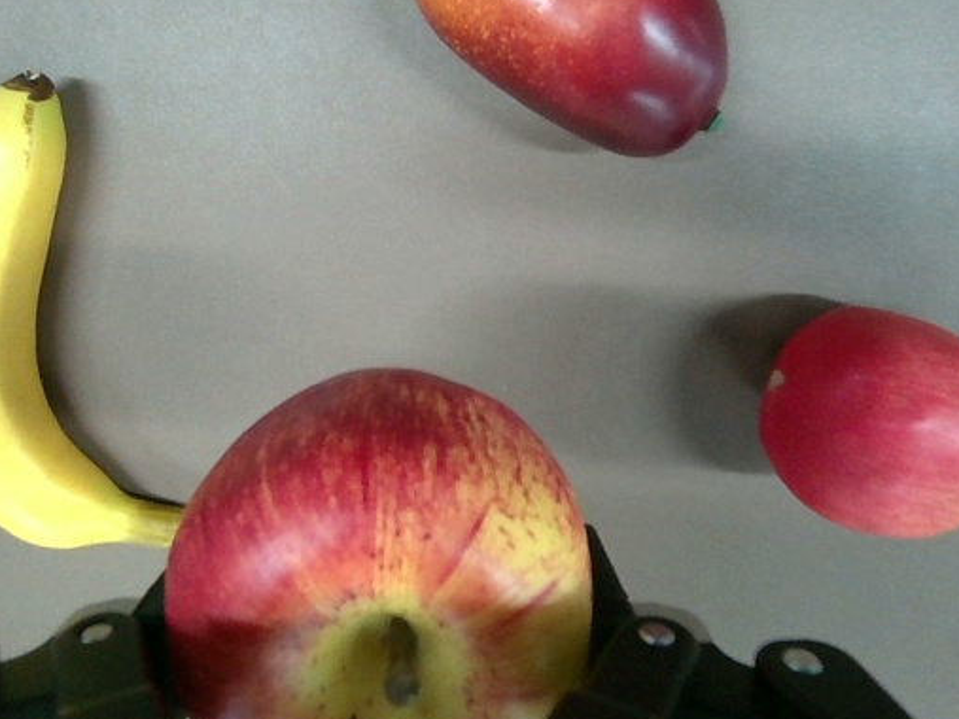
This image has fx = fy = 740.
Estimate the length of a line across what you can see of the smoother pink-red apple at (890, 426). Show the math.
True size ≈ 7.2 cm
Opposite edges: (842, 524), (940, 328)
Apparent size = √((940 − 842)² + (524 − 328)²) = 219 px
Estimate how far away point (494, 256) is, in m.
0.284
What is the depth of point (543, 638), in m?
0.112
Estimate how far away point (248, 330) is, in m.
0.296
